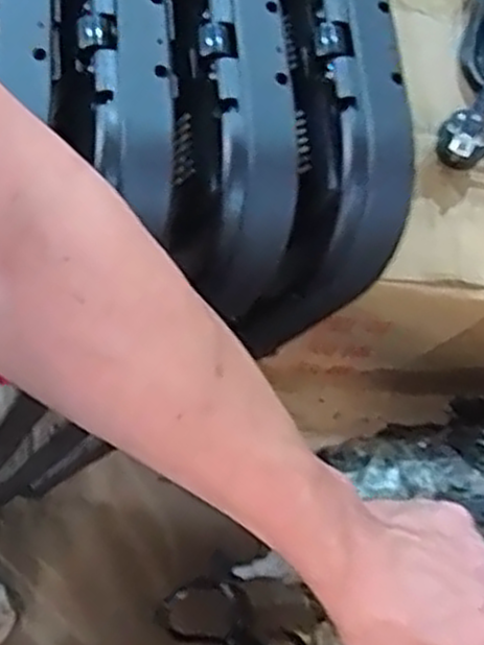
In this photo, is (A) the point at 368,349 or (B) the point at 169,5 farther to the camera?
(A) the point at 368,349

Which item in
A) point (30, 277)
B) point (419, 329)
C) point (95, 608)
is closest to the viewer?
point (30, 277)

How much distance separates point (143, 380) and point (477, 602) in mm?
226

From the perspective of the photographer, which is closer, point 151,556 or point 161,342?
point 161,342

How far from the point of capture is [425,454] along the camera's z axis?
57.3 cm

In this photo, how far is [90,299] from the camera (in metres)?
0.35

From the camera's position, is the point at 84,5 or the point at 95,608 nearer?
the point at 84,5

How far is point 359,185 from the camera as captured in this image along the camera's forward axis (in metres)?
0.45

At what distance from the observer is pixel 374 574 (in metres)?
0.44

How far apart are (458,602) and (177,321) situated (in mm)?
216

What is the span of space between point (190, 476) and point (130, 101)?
0.20 metres

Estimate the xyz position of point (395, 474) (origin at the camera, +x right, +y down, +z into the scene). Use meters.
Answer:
(0.100, 0.099, 0.561)

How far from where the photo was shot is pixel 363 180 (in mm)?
450

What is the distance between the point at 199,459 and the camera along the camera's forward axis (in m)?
0.40

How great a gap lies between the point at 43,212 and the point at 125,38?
0.519 feet

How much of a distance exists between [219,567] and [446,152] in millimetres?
895

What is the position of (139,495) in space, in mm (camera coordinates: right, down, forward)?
(-165, 272, 1326)

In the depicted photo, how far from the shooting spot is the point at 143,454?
1.313 feet

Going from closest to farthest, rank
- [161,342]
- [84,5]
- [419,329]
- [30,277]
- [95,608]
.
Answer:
1. [30,277]
2. [161,342]
3. [84,5]
4. [419,329]
5. [95,608]

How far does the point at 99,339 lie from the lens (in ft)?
1.15

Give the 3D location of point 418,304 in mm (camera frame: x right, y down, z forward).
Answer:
(116, -13, 552)

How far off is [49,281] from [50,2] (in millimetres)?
200

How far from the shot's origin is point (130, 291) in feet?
1.19
